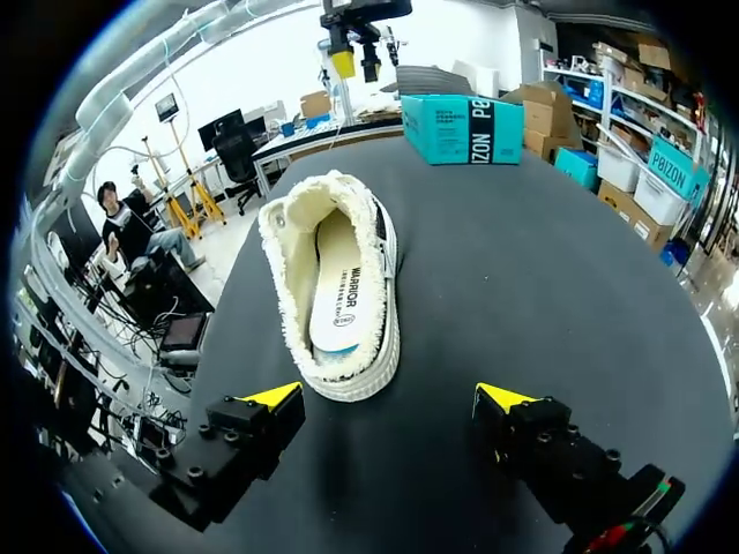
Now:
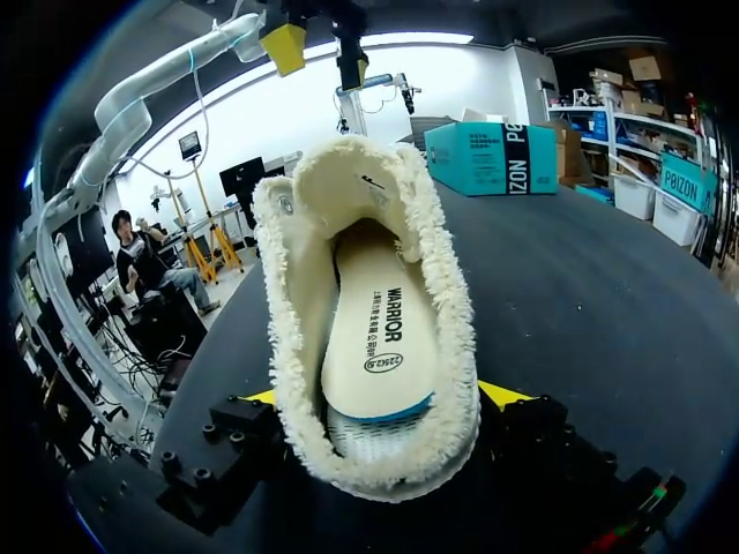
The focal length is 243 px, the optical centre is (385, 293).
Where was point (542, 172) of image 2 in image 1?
[506, 145]
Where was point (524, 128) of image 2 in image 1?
[491, 105]
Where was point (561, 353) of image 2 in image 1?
[459, 311]
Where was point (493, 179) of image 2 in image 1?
[456, 150]
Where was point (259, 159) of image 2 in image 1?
[238, 112]
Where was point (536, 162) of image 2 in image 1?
[500, 136]
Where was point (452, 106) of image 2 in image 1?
[442, 56]
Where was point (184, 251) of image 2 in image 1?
[166, 210]
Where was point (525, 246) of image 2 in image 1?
[463, 221]
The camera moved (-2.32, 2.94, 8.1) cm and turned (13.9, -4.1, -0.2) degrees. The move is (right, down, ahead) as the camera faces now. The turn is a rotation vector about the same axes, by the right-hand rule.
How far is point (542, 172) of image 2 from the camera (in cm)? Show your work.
Same point in image 1: (506, 145)
Lens distortion: too large to triangulate
Estimated depth ~ 37.5 cm
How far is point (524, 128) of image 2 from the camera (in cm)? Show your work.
Same point in image 1: (491, 105)
Lens distortion: too large to triangulate
Estimated depth ~ 32.6 cm
